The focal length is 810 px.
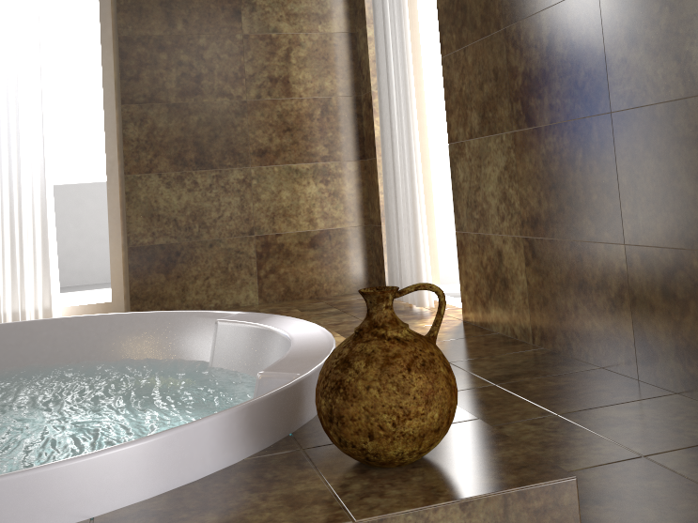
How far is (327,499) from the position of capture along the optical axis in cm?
124

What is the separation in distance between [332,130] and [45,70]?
1.49 meters

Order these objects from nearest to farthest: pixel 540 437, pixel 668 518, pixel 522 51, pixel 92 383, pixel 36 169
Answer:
pixel 668 518 → pixel 540 437 → pixel 92 383 → pixel 522 51 → pixel 36 169

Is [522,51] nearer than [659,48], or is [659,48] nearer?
[659,48]

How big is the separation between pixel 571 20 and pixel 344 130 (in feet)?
7.31

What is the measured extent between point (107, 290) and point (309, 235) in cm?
221

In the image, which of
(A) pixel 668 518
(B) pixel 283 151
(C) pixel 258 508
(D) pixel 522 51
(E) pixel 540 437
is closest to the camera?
(C) pixel 258 508

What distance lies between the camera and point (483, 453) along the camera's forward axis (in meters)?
1.37

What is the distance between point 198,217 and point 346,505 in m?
3.17

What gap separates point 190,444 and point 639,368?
1.32m

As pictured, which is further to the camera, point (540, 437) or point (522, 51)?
point (522, 51)

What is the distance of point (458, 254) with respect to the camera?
3.31m

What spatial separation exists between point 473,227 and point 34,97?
7.54 ft

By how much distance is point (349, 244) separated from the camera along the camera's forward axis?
14.6ft

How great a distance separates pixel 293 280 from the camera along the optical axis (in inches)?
172

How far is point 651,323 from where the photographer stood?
2119 millimetres

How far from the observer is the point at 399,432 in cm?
127

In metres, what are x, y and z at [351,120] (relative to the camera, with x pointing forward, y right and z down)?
(4.41, 0.01, -0.77)

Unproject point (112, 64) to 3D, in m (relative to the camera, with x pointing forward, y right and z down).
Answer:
(4.16, -1.23, -1.02)

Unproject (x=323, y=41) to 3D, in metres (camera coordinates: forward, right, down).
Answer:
(4.33, -0.14, -1.20)

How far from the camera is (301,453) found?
1453 mm

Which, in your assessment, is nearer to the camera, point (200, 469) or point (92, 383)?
point (200, 469)

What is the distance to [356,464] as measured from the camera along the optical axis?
4.50 ft
